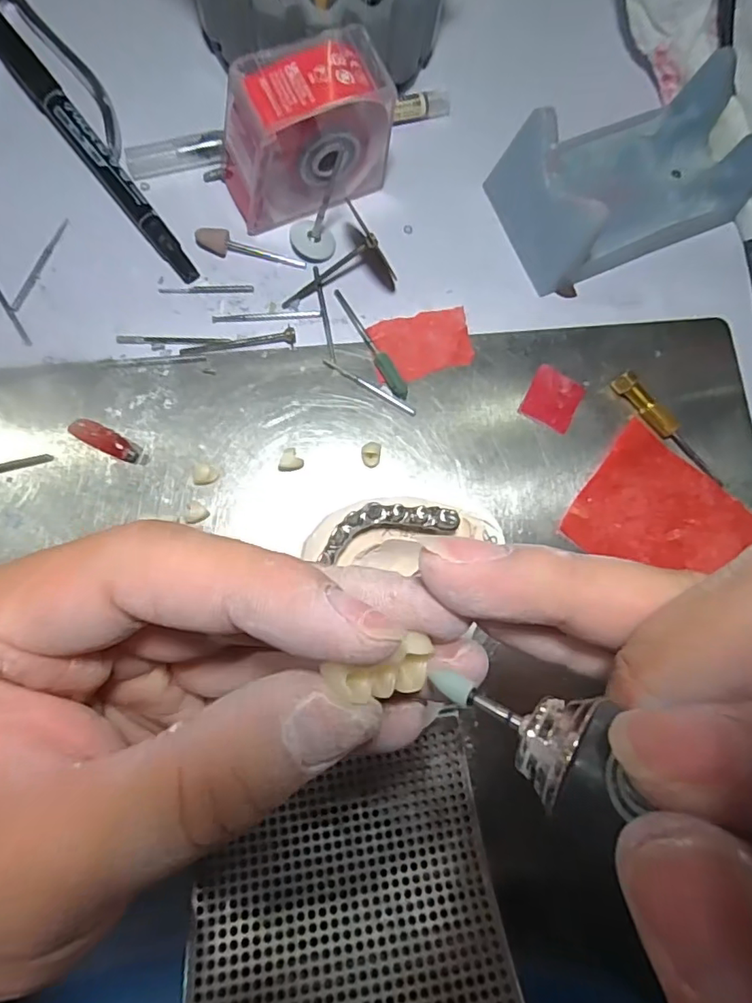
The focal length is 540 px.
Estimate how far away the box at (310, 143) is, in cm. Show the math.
Edges: (359, 26), (248, 233)
Actual span across the view ≈ 9.2 cm
Span in pixels = √((359 − 248)² + (233 − 26)²) = 235 px
Depth = focal length × actual span / span in pixels = 540 × 9.2 / 235 = 21.1 cm
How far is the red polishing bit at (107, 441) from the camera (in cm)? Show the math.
Edges: (71, 423), (144, 460)
Actual span across the view ≈ 3.1 cm
Span in pixels = √((144 − 71)² + (460 − 423)²) = 82 px
Depth = focal length × actual span / span in pixels = 540 × 3.1 / 82 = 20.4 cm
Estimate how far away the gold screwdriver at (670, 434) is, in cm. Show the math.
Edges: (617, 377), (722, 483)
Actual span across the view ≈ 6.4 cm
Span in pixels = √((722 − 617)² + (483 − 377)²) = 149 px
Depth = focal length × actual span / span in pixels = 540 × 6.4 / 149 = 23.2 cm
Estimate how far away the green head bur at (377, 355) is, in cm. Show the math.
Edges: (336, 289), (405, 400)
Actual span across the view ≈ 5.4 cm
Span in pixels = √((405 − 336)² + (400 − 289)²) = 131 px
Depth = focal length × actual span / span in pixels = 540 × 5.4 / 131 = 22.3 cm
